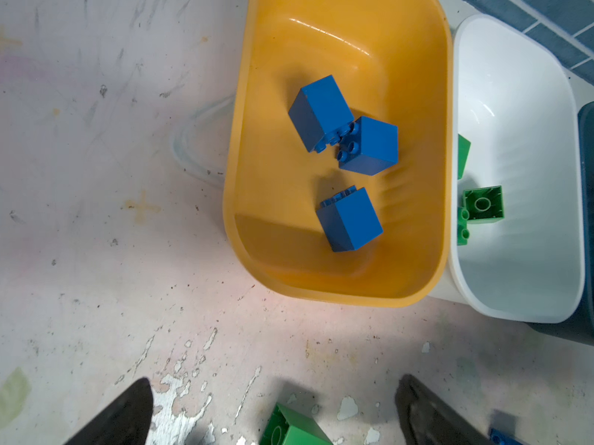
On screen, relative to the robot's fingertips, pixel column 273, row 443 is lower.
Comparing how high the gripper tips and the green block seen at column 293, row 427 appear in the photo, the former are higher.
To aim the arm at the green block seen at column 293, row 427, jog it 15 mm right and 96 mm down.
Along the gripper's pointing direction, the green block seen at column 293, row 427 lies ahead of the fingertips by 39 mm.
